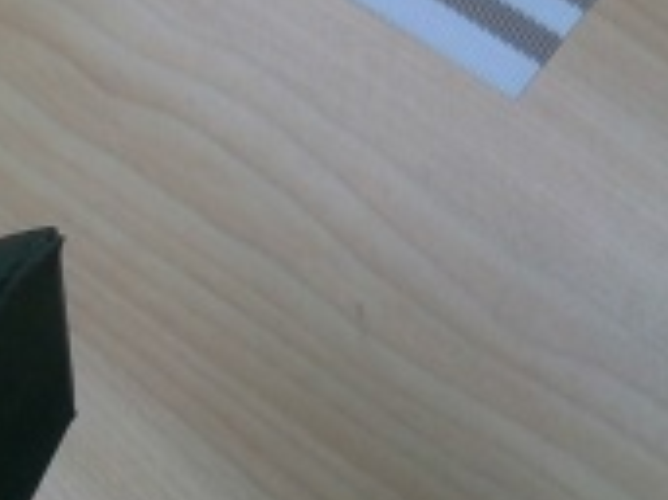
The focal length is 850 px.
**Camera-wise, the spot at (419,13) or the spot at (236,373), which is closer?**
spot at (236,373)

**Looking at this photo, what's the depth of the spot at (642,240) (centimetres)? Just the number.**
22.1

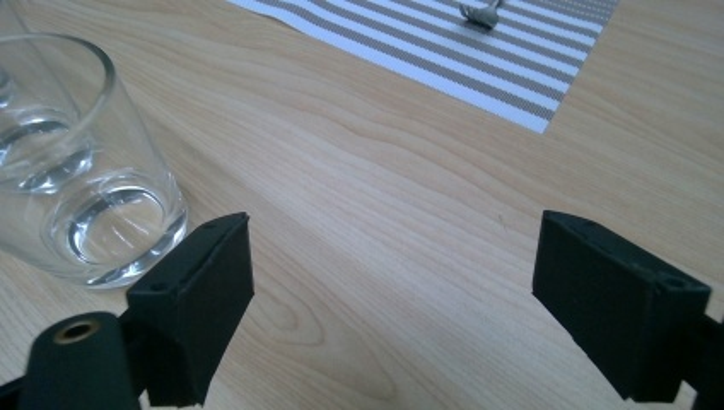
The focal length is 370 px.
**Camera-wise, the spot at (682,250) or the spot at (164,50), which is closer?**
spot at (682,250)

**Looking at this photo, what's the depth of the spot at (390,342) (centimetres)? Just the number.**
16.0

